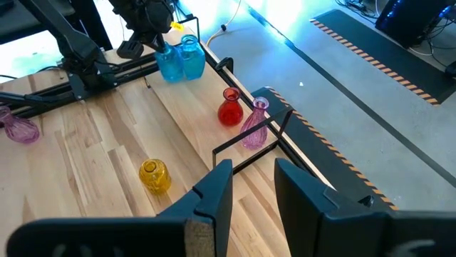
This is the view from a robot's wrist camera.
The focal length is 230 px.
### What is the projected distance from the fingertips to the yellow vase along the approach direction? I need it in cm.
33.0 cm

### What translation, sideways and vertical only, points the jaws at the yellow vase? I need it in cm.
left by 18.0 cm and down by 21.1 cm

